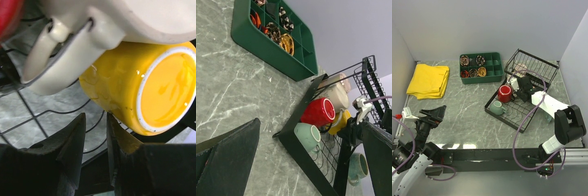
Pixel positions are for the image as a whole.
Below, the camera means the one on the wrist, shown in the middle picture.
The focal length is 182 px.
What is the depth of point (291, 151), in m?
0.463
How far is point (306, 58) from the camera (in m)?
0.697
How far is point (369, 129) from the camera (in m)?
0.128
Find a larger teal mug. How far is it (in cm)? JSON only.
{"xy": [357, 167], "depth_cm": 69.9}
